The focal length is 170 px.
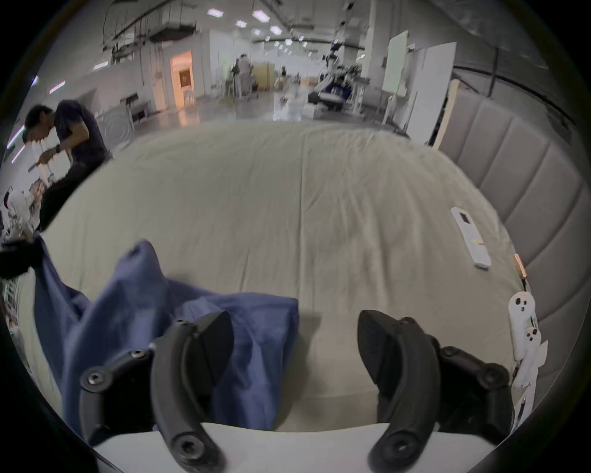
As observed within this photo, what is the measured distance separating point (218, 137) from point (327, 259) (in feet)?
1.639

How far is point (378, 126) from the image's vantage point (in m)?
2.534

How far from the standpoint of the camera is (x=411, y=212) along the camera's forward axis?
26.6 cm

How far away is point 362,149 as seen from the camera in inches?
16.81

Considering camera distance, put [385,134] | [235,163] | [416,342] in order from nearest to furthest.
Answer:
[416,342] < [235,163] < [385,134]

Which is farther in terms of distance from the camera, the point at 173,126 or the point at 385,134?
the point at 173,126

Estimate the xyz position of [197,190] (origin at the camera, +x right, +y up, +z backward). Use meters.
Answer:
(-0.175, 0.083, -0.275)

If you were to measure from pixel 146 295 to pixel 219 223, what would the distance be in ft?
0.446

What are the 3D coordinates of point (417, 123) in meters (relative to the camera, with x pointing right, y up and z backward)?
(1.880, 1.743, -1.882)

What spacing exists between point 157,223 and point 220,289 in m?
0.169

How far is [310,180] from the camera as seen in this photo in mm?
303

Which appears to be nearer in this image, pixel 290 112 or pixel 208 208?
pixel 208 208

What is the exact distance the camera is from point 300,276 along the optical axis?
0.186m

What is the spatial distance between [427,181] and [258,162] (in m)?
0.413

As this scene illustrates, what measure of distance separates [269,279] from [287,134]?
17.73 inches

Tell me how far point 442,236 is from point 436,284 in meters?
0.110

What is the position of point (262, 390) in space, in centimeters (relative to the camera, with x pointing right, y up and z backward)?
(-2.5, -11.5, -9.7)

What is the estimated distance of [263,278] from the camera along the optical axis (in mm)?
181

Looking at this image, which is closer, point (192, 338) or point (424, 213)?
point (192, 338)

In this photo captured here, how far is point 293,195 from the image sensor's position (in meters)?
0.273

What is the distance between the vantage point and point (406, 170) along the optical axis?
0.374 m

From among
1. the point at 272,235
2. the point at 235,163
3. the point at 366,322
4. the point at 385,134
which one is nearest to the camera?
the point at 366,322

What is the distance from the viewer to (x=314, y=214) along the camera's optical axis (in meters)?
0.246
